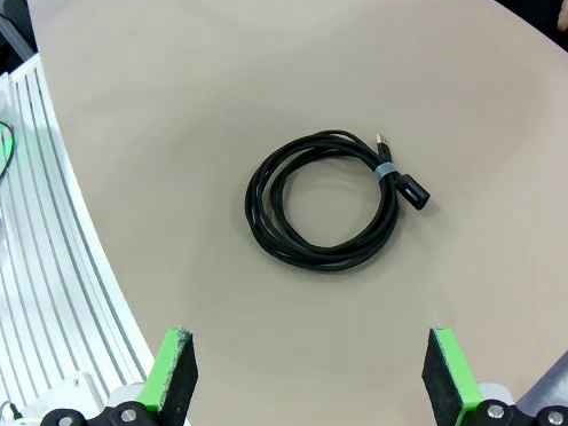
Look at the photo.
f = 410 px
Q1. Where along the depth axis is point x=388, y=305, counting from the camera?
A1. Maybe 32.8 cm.

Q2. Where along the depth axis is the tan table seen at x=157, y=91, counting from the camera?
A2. Maybe 49.1 cm.

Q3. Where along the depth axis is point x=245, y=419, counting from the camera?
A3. Maybe 30.5 cm.

